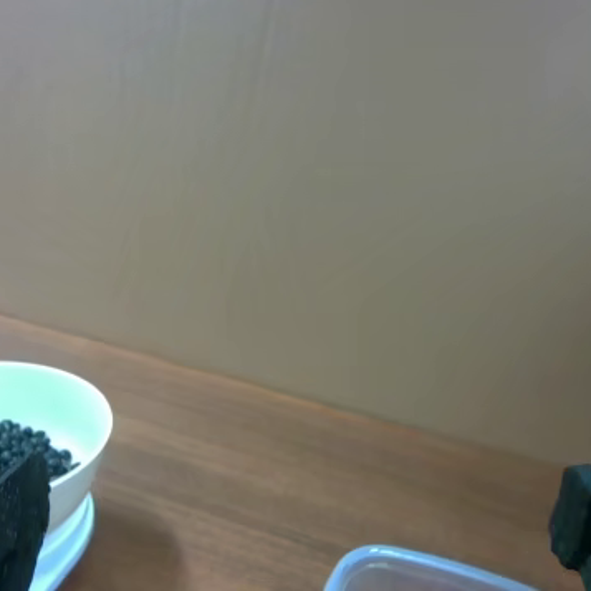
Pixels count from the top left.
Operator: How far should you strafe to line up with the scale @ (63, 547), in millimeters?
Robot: Left by 168 millimeters
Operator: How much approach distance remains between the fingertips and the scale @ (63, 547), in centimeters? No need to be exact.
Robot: 18 centimeters
